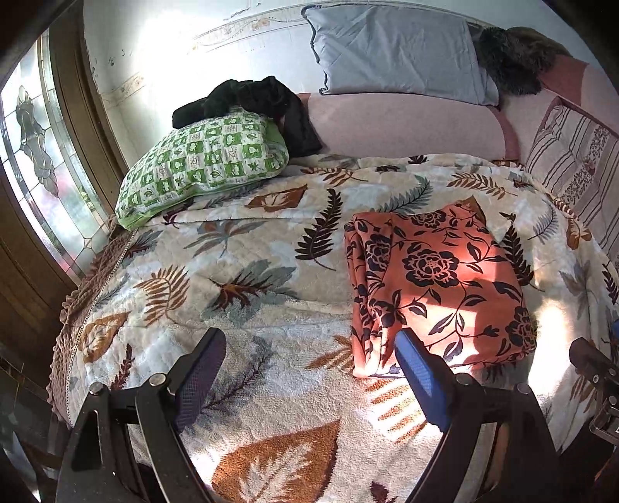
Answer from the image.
| farther from lens, the surface at (x=430, y=89) or the surface at (x=379, y=260) | the surface at (x=430, y=89) |
| the surface at (x=483, y=189) vs the surface at (x=189, y=206) closest | the surface at (x=483, y=189) |
| point-to-point distance the surface at (x=189, y=206)–the surface at (x=430, y=89) | 803 mm |
| depth reading for the surface at (x=146, y=303) | 356 mm |
| the surface at (x=136, y=325) z-depth | 318 mm |
